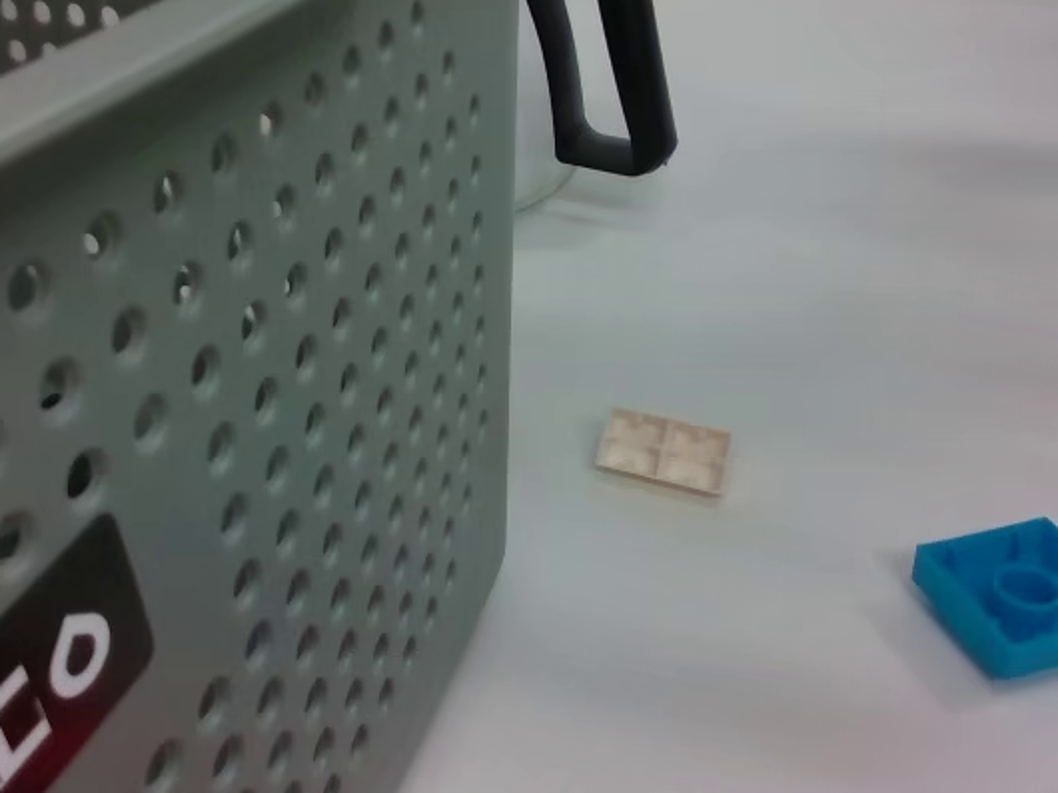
Report the longest visible dimension of the beige block. Use a full sentence.

The longest visible dimension of the beige block is 1.2 inches.

